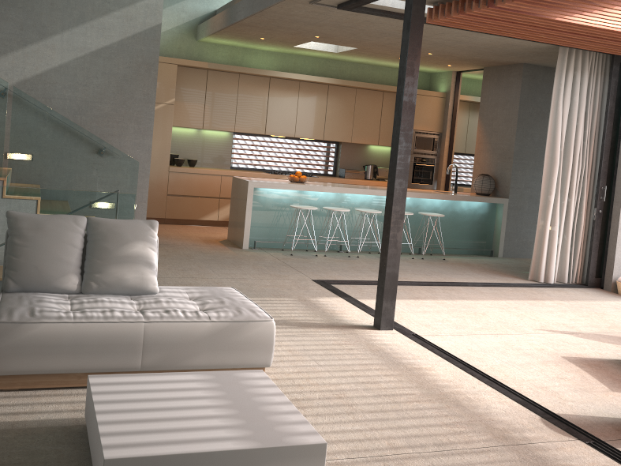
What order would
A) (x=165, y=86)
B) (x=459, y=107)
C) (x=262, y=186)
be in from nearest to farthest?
(x=262, y=186) < (x=165, y=86) < (x=459, y=107)

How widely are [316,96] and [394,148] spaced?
245 inches

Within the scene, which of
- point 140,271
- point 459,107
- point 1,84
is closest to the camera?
point 140,271

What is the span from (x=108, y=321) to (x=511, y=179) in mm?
7996

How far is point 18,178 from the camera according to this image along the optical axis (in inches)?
269

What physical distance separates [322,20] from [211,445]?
6.43m

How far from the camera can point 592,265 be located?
8.86 metres

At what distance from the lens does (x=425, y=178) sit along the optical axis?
488 inches

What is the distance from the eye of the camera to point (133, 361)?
397 centimetres

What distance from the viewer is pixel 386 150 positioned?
12.7 meters

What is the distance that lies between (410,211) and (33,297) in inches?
269

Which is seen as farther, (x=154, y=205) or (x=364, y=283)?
(x=154, y=205)

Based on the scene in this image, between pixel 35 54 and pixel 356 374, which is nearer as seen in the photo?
pixel 356 374

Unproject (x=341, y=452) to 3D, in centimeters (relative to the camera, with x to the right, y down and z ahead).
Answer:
(15, 106, 347)

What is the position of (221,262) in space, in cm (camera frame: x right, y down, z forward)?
(-103, 34, 811)

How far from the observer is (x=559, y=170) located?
28.5 ft

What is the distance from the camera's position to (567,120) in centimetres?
872

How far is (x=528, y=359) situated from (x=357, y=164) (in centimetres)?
747

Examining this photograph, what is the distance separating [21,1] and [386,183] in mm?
6595

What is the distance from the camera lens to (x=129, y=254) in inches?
178

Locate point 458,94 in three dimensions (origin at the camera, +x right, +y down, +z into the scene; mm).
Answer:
(2605, -2445, 12215)

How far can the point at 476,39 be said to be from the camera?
861 cm

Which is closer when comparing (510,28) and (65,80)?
(510,28)
